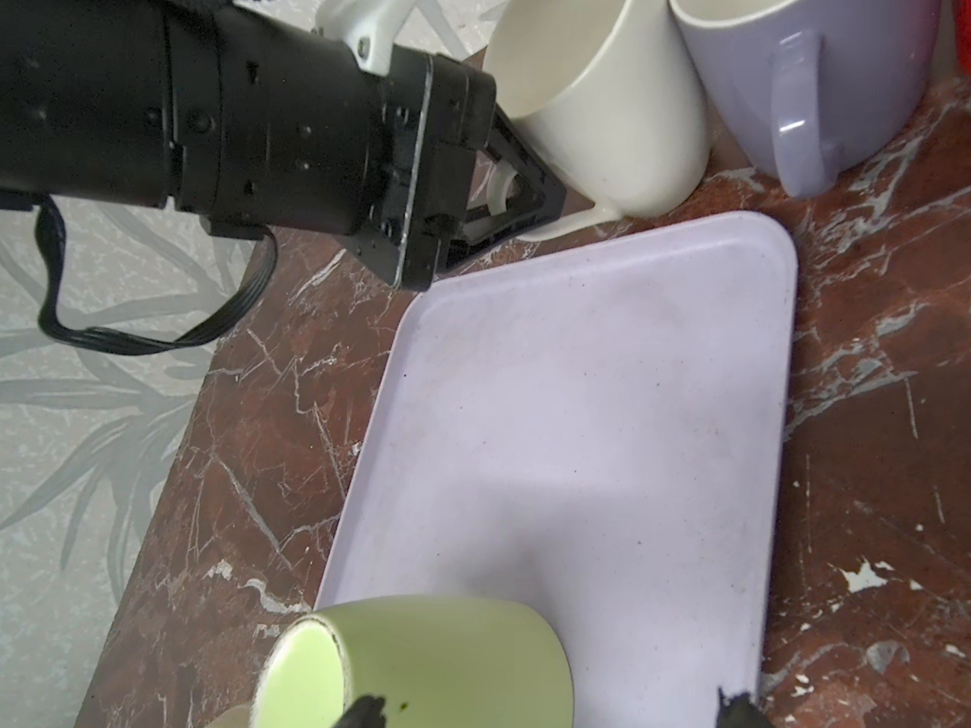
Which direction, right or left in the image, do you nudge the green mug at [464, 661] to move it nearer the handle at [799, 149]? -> right
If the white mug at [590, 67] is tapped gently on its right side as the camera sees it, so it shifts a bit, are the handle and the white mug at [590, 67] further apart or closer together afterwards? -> further apart
